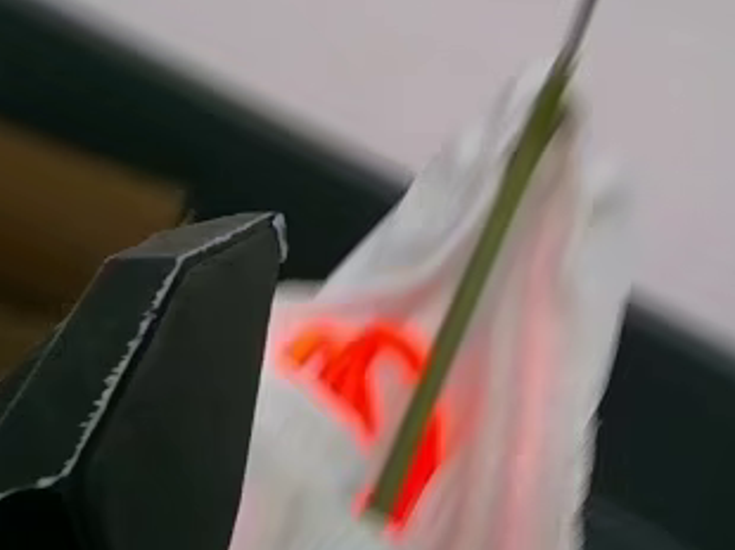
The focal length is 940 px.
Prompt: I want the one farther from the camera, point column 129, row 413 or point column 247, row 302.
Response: point column 247, row 302

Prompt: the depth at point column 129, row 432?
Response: 70 mm

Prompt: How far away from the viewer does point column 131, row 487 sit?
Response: 70 mm

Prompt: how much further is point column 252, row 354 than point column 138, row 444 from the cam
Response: 31 mm

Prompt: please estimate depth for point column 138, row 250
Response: 88 mm

